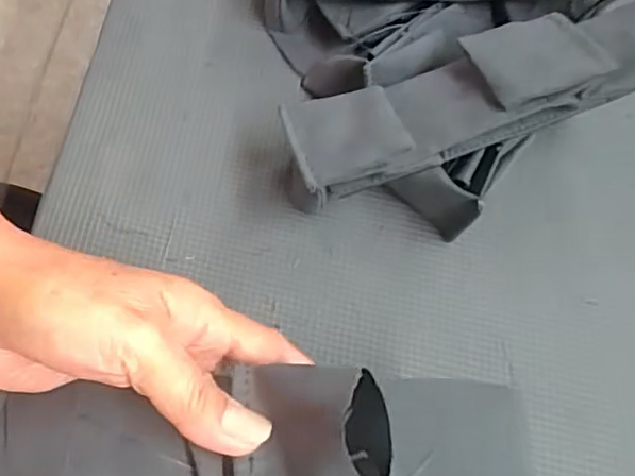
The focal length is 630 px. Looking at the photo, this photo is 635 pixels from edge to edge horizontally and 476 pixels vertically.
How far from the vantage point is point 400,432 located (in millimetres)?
247

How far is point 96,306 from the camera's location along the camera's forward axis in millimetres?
190

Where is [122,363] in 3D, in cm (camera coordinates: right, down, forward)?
(-6.0, 3.8, 19.1)

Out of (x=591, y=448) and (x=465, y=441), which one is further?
(x=591, y=448)

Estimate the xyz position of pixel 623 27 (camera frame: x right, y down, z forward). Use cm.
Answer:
(14.4, -10.3, 32.2)

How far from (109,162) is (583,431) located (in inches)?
10.29

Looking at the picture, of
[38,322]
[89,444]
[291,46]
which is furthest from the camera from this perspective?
[291,46]

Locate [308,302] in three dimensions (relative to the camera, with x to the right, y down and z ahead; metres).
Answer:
(-0.006, 0.030, 0.324)

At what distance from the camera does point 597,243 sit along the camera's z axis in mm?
361

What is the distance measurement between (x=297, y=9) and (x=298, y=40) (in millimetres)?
19

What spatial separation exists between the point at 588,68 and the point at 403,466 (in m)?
0.191

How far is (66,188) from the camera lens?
0.316 m

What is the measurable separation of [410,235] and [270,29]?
0.145 metres

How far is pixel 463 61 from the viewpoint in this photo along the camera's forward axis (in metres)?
0.320

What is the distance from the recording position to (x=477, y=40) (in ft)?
1.026

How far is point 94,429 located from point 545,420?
0.208m

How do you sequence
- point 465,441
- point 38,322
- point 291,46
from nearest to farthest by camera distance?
point 38,322 → point 465,441 → point 291,46

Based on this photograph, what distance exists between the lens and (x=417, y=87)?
32.0cm

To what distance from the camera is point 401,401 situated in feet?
0.824

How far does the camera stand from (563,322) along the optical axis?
34.7 cm

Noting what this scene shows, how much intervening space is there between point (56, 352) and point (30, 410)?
2.08 inches

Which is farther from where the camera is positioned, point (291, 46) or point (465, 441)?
point (291, 46)

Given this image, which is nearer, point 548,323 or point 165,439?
point 165,439
